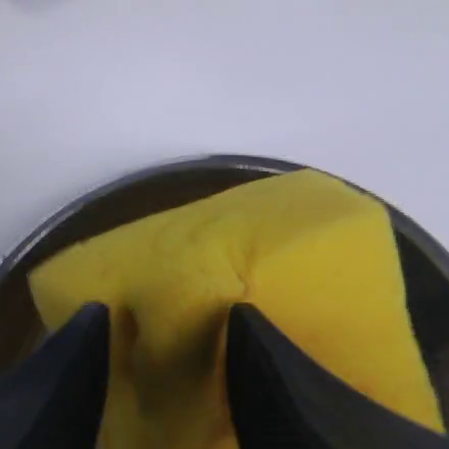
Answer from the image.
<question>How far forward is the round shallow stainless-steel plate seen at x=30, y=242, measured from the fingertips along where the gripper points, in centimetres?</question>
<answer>13.9 cm ahead.</answer>
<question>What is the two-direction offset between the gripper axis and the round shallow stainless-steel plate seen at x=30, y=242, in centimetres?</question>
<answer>Move 6.8 cm left and 2.5 cm down.</answer>
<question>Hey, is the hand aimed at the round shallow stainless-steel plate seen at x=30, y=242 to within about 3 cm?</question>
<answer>No.</answer>
